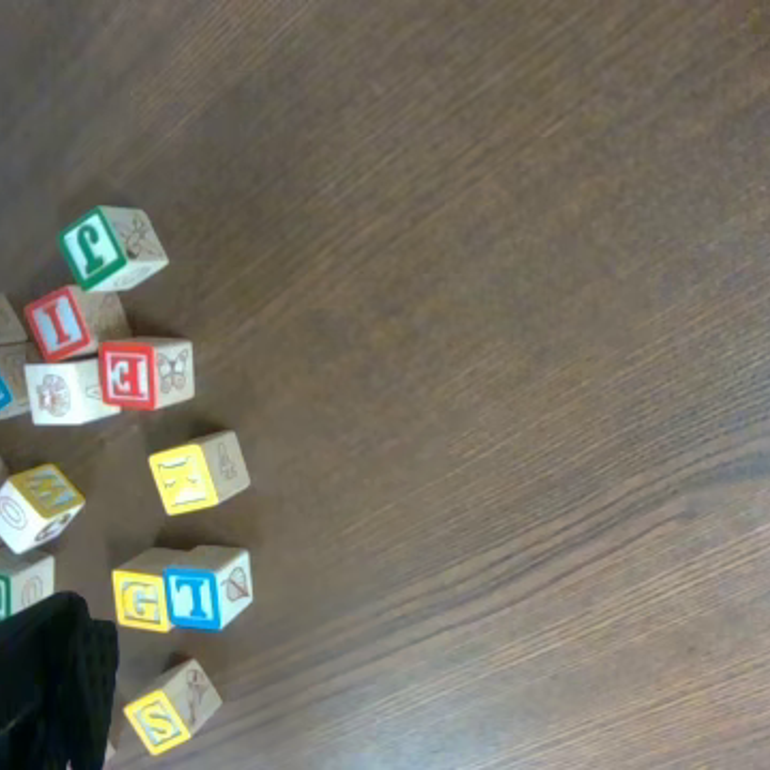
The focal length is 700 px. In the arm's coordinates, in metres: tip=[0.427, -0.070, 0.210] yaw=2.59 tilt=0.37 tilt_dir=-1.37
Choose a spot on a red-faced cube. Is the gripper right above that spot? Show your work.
Red-faced cube: pixel (148, 362)
Where the gripper would land: (571, 388)
Offset right in the image ~ -0.191 m
Offset up in the image ~ 0.007 m
Image right, in the arm's axes = (cos(yaw), sin(yaw)) = (cos(2.59), sin(2.59)) = (-0.852, 0.524)
Image up, in the arm's axes = (-sin(yaw), cos(yaw)) = (-0.524, -0.852)
Move = offset right * image right + offset up * image up = -0.191 * (-0.852, 0.524) + 0.007 * (-0.524, -0.852) = (0.159, -0.106) m
Target = tip + move = (0.427, -0.070) + (0.159, -0.106) = (0.586, -0.176) m
Length of the move = sqrt(0.159**2 + (-0.106)**2) = 0.191 m
Lined up (within 0.02 m)? 0.191 >= 0.02, so no
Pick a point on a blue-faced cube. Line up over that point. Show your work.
Blue-faced cube: pixel (210, 587)
Where the gripper would land: (571, 388)
Offset right in the image ~ -0.166 m
Offset up in the image ~ -0.101 m
Image right, in the arm's axes = (cos(yaw), sin(yaw)) = (cos(2.59), sin(2.59)) = (-0.852, 0.524)
Image up, in the arm's axes = (-sin(yaw), cos(yaw)) = (-0.524, -0.852)
Move = offset right * image right + offset up * image up = -0.166 * (-0.852, 0.524) + (-0.101) * (-0.524, -0.852) = (0.194, -0.001) m
Target = tip + move = (0.427, -0.070) + (0.194, -0.001) = (0.621, -0.071) m
Length of the move = sqrt(0.194**2 + (-0.001)**2) = 0.194 m
Lined up before moving (within 0.02 m)? 0.194 >= 0.02, so no
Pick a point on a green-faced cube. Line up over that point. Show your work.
Green-faced cube: pixel (110, 244)
Where the gripper would land: (571, 388)
Offset right in the image ~ -0.206 m
Offset up in the image ~ 0.061 m
Image right, in the arm's axes = (cos(yaw), sin(yaw)) = (cos(2.59), sin(2.59)) = (-0.852, 0.524)
Image up, in the arm's axes = (-sin(yaw), cos(yaw)) = (-0.524, -0.852)
Move = offset right * image right + offset up * image up = -0.206 * (-0.852, 0.524) + 0.061 * (-0.524, -0.852) = (0.144, -0.160) m
Target = tip + move = (0.427, -0.070) + (0.144, -0.160) = (0.571, -0.230) m
Length of the move = sqrt(0.144**2 + (-0.160)**2) = 0.215 m
Lined up before moving (within 0.02 m)? 0.215 >= 0.02, so no
